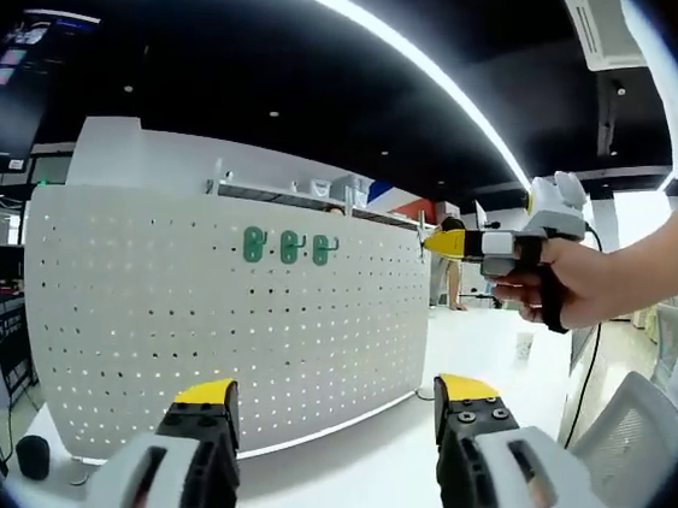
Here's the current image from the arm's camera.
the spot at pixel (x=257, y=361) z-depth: 0.30 meters
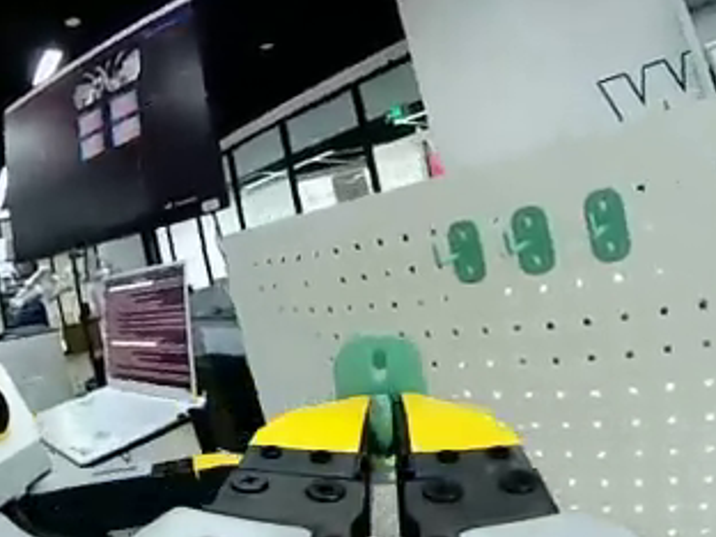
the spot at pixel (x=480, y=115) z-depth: 2.73 meters
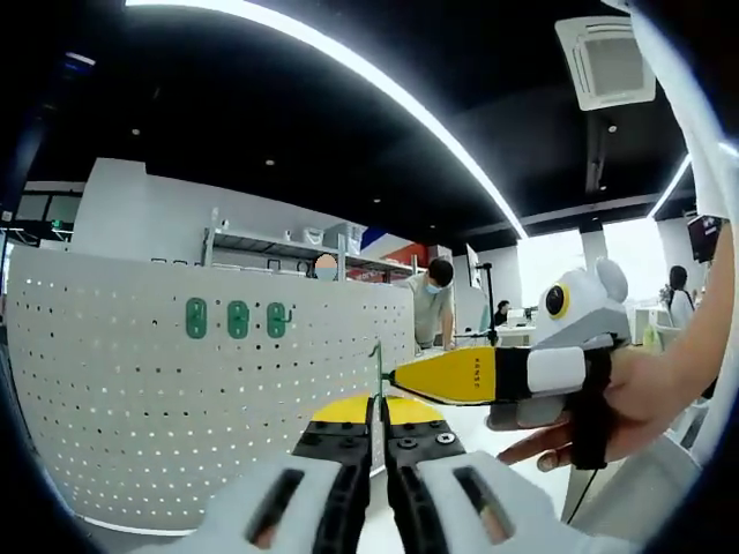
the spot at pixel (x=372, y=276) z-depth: 3.90 meters
